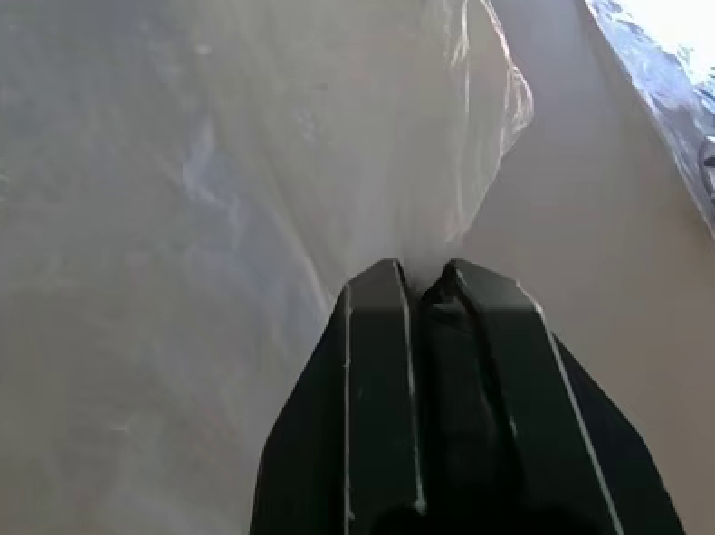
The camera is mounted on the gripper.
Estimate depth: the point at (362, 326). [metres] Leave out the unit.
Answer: 0.073
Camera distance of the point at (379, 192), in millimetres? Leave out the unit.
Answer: 104
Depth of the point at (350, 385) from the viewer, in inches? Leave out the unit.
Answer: 2.6
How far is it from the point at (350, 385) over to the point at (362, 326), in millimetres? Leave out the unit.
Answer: 8
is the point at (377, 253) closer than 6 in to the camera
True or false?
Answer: True.
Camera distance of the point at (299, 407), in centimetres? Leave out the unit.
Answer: 6.7
